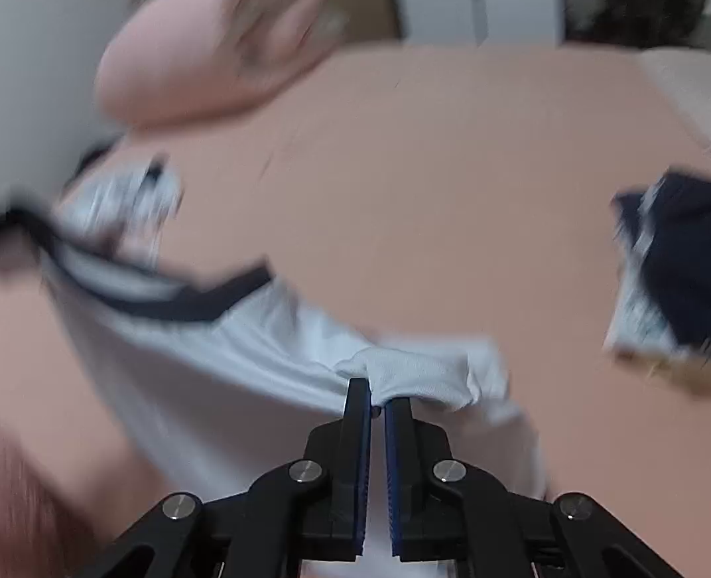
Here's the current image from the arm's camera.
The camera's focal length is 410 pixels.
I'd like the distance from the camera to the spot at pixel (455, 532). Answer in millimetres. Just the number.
68
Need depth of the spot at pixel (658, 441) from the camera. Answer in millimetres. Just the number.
230
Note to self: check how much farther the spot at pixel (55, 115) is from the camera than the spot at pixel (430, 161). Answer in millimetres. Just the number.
952
